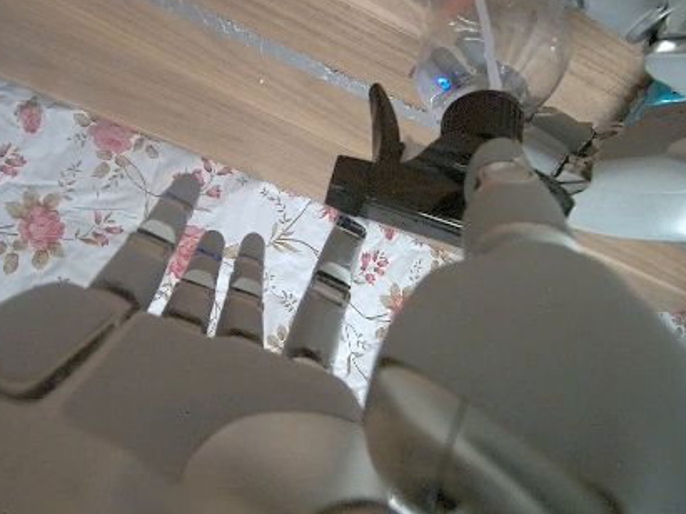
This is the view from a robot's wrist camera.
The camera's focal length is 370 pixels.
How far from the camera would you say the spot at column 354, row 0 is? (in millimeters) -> 286 millimeters
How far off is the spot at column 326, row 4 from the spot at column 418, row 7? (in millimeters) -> 69 millimeters
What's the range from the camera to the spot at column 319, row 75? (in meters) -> 0.361 meters
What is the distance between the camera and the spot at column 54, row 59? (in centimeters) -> 37.7 centimeters
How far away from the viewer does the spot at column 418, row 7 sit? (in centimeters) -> 28.7 centimeters
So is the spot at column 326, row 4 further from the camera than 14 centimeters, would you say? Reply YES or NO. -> YES
